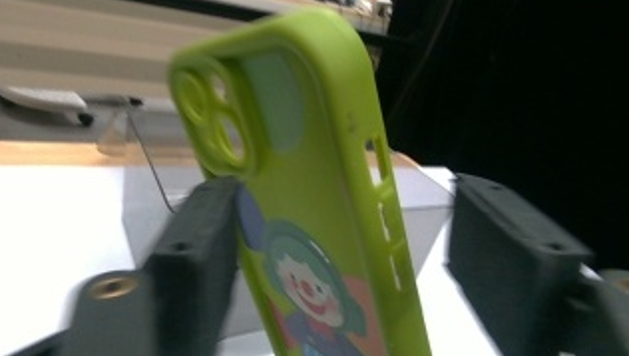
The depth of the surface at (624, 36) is 1.12 metres.
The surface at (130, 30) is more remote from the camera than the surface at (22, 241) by 1.03 metres.
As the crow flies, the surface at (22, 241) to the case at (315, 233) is 0.31 metres.
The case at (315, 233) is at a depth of 0.09 metres.
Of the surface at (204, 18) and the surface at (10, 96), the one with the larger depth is the surface at (10, 96).
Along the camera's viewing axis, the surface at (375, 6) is 1.78 metres out.
